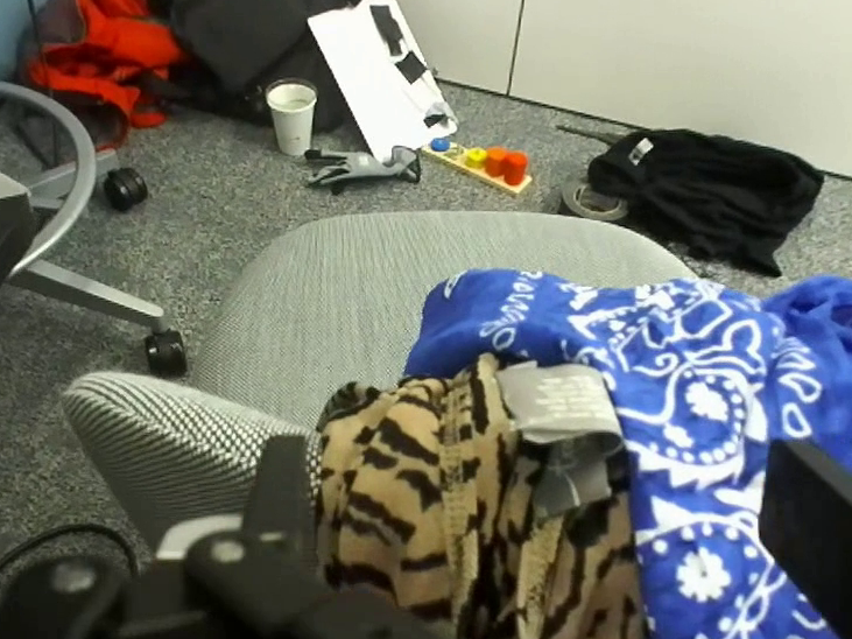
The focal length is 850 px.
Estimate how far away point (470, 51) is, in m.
1.728
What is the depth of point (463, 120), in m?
1.716
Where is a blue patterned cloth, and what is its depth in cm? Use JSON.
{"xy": [837, 355], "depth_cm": 22.2}
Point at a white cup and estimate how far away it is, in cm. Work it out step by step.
Position in the image: (288, 95)
Opposite edges: (291, 79), (291, 154)
Size in the image = 154 - 79 = 75 px
Physical size: about 14.4 cm
Depth = focal length * physical size / size in the image = 850 * 14.4 / 75 = 163.2 cm
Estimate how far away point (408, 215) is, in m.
0.793
